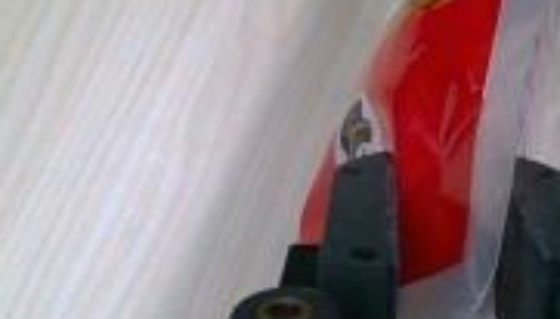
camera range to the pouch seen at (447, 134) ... 107 mm
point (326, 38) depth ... 375 mm
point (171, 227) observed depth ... 339 mm
